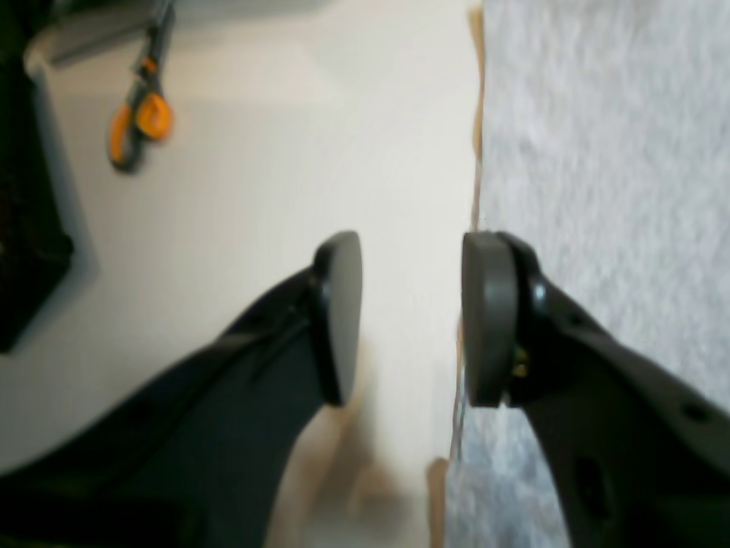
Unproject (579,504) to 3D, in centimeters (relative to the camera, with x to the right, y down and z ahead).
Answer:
(4.0, 4.4, 7.3)

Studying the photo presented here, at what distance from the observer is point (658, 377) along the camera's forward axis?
0.197ft

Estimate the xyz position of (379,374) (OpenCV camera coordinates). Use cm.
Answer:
(0.9, 5.5, 22.7)

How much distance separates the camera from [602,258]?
17.6 cm

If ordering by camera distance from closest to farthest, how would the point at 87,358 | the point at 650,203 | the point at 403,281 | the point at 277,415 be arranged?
the point at 277,415, the point at 650,203, the point at 403,281, the point at 87,358

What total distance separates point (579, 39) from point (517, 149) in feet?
0.231

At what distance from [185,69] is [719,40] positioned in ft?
1.506

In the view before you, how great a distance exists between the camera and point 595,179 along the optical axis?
188 mm

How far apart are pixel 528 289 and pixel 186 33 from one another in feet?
1.739

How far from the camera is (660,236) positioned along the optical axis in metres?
0.164

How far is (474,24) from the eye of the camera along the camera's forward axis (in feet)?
0.846

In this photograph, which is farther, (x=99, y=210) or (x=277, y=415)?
(x=99, y=210)

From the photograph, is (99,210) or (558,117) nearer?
(558,117)

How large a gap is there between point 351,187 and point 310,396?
0.655 ft

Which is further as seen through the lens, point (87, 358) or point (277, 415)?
point (87, 358)

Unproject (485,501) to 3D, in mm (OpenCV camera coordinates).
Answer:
(54, 102, 178)

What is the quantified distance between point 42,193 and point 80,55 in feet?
0.810

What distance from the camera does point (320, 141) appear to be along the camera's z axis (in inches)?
12.18

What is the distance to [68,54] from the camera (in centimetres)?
59.9

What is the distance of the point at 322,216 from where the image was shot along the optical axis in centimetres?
28.6

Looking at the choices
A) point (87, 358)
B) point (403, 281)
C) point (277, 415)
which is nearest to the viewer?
point (277, 415)

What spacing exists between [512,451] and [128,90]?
0.521m

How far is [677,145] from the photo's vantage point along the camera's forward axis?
0.171m
